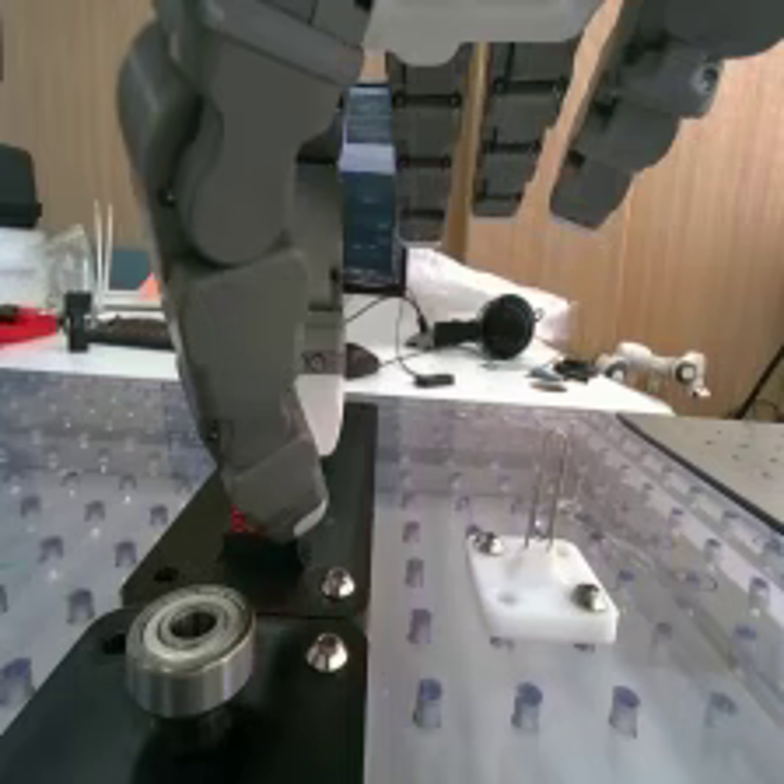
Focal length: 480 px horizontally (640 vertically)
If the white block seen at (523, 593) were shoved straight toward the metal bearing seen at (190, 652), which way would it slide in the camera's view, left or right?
Left
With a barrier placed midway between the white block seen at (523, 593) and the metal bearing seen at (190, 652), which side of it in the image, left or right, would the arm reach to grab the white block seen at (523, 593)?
Right
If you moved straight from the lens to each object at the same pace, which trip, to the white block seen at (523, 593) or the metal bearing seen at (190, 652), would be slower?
The white block
